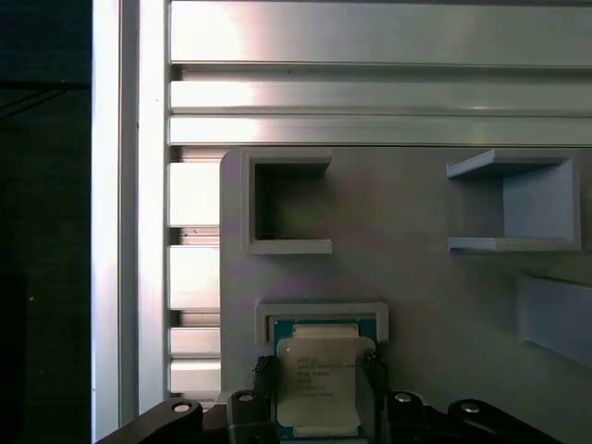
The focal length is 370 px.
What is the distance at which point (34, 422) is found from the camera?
3.225 ft

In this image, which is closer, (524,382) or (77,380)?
(524,382)

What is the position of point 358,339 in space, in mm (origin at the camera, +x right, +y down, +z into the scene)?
(27, 47, 155)

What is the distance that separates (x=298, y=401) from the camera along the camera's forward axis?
0.149 m

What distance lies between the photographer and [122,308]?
0.175m

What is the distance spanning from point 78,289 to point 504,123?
1084 mm

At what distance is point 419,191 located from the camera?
172 mm

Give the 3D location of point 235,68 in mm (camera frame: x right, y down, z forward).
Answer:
(-29, -77, 179)

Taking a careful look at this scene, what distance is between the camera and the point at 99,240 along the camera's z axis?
17.3 centimetres

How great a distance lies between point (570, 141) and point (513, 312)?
8.9 cm

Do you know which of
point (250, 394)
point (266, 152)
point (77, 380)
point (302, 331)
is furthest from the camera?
point (77, 380)

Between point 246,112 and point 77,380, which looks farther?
point 77,380

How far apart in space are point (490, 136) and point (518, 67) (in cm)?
3.7

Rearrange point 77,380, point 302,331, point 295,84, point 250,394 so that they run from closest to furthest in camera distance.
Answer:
1. point 250,394
2. point 302,331
3. point 295,84
4. point 77,380

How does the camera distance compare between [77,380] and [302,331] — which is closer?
[302,331]

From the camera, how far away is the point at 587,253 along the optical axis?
174mm

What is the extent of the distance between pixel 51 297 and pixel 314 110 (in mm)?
1076

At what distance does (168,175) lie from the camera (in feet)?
0.581

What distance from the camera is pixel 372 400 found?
111 mm

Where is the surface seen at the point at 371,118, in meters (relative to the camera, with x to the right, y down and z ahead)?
(0.037, -0.052, 0.178)

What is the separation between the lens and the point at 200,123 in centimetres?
17.7

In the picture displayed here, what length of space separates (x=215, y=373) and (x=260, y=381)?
0.058 meters

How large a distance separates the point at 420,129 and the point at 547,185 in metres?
0.060
